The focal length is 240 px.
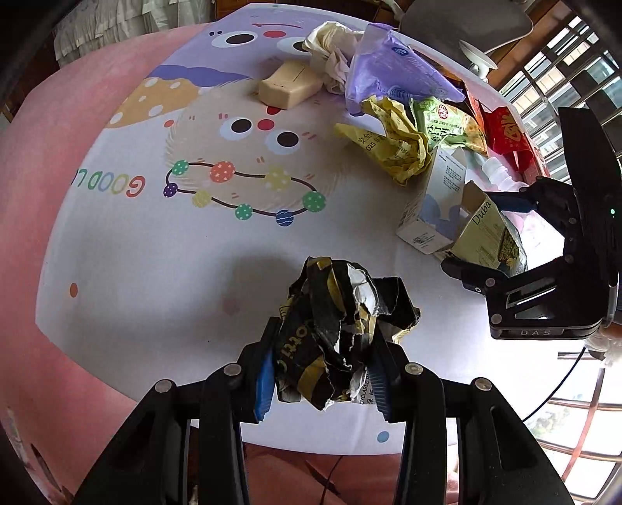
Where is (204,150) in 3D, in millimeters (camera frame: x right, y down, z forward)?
(-87, -87, 152)

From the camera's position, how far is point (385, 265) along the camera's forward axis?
0.495 feet

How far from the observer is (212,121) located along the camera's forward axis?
159 mm

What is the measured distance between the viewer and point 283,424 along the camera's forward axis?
0.361 ft

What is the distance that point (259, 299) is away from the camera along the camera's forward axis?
133 millimetres

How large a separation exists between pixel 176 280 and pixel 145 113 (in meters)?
0.18

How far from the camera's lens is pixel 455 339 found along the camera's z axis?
0.456 feet

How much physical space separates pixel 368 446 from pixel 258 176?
19.2 centimetres

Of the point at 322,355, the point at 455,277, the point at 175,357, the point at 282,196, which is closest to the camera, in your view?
the point at 322,355

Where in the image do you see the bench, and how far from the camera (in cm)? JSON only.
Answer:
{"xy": [156, 272], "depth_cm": 12.3}

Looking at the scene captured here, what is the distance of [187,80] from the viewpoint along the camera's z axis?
169 mm

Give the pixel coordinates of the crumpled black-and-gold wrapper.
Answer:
(342, 338)

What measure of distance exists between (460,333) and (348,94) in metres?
0.20

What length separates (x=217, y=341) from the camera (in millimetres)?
119

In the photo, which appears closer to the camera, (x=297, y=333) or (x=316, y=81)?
(x=297, y=333)

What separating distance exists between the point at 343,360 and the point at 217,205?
0.402 feet

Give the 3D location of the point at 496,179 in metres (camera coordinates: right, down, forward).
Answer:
(0.189, -0.091, 0.192)

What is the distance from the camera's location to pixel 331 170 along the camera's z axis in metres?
0.16
